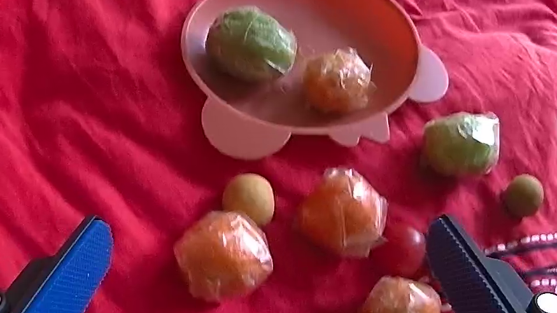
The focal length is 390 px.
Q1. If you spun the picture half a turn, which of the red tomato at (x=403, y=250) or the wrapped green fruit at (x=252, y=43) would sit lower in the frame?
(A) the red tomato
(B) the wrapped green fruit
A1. B

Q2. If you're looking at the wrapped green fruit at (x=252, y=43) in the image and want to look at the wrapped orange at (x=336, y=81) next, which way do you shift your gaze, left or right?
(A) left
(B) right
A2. B

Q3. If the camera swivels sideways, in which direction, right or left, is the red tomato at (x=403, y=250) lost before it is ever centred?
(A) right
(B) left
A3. B

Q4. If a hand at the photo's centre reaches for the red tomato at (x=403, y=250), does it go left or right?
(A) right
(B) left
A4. A

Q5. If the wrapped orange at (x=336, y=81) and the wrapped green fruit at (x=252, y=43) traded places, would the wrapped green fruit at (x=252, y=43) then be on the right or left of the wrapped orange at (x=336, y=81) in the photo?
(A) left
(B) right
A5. B

